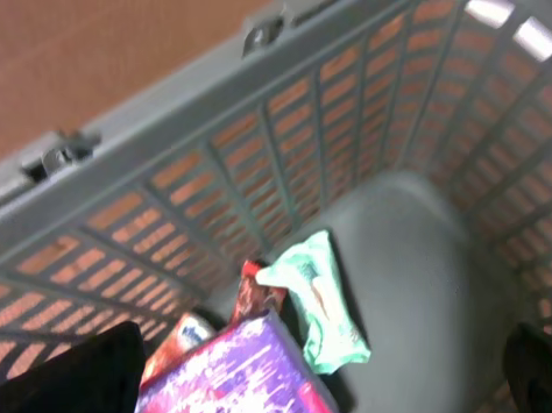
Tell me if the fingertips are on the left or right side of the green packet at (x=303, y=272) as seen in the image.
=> right
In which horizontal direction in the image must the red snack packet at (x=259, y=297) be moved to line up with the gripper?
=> right
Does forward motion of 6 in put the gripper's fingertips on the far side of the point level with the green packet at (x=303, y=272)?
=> no
